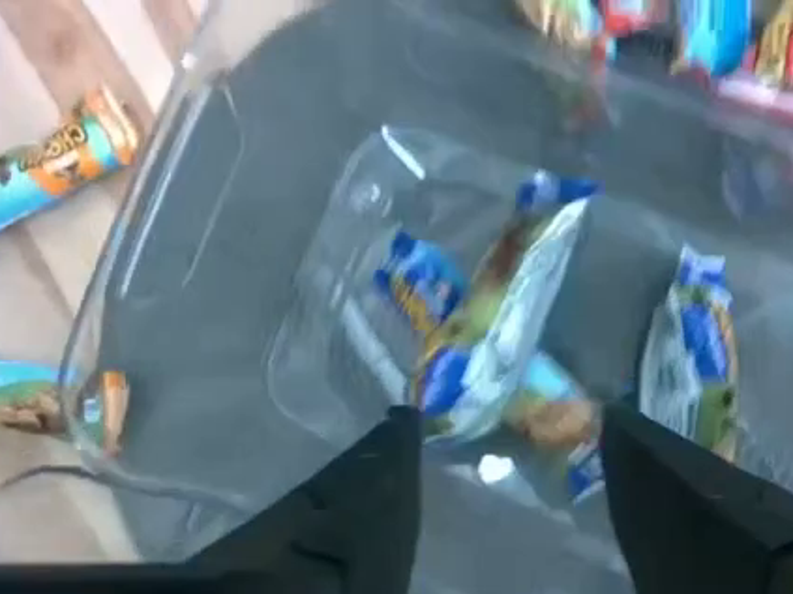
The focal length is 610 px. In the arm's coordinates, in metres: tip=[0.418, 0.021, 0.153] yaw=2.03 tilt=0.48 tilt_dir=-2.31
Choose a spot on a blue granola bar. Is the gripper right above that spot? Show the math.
Blue granola bar: at (490, 326)
Going straight down, the gripper lands at: (558, 411)
Offset right in the picture ≈ -0.024 m
Offset up in the picture ≈ 0.032 m
Picture right, in the arm's axes = (cos(yaw), sin(yaw)) = (cos(2.03), sin(2.03)) = (-0.443, 0.896)
Picture up, in the arm's axes = (-sin(yaw), cos(yaw)) = (-0.896, -0.443)
Move = offset right × picture right + offset up × picture up = -0.024 × (-0.443, 0.896) + 0.032 × (-0.896, -0.443) = (-0.018, -0.036) m
Goal = tip + move = (0.418, 0.021) + (-0.018, -0.036) = (0.400, -0.015) m
Distance to move = √((-0.018)² + (-0.036)²) = 0.040 m
Lined up (within 0.02 m)? 0.040 ≥ 0.02, so no
